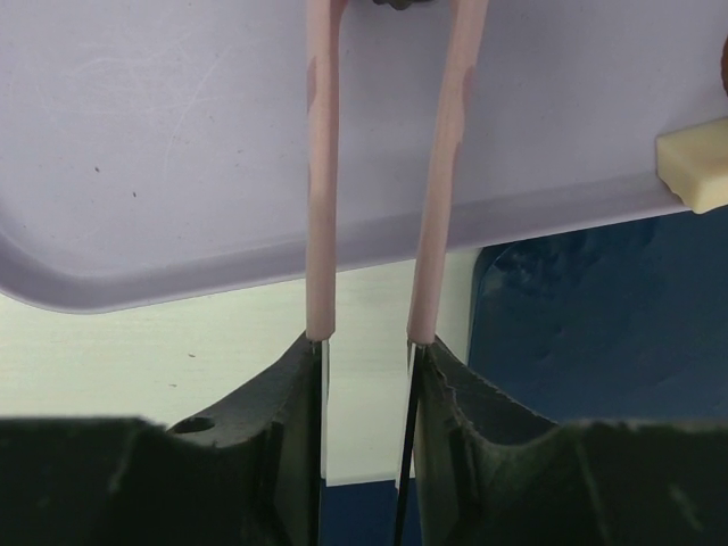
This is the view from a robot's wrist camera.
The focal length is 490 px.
> What's the depth to the point at (387, 218), in centimeters?
Around 16.7 centimeters.
> The point at (685, 469) and the point at (372, 142): distance, in centimeters?
Best guess: 13.1 centimeters.
> Tell me whether the point at (546, 30) is closer to the camera than the point at (685, 469).
Nope
> Give me the range from the camera to the point at (372, 142). (Unit: centimeters)
I'd say 15.0 centimeters.
> Work out how far the point at (518, 272) is from the camera's viewpoint. (Unit: centimeters)
18.4 centimeters, roughly.
> Checking: how far is the point at (394, 466) from my camera right now, in centimeters?
Looks like 26.1 centimeters.
> At what distance from the camera does the point at (484, 431) appear, in centimeters?
The camera is 6.6 centimeters from the point at (484, 431).
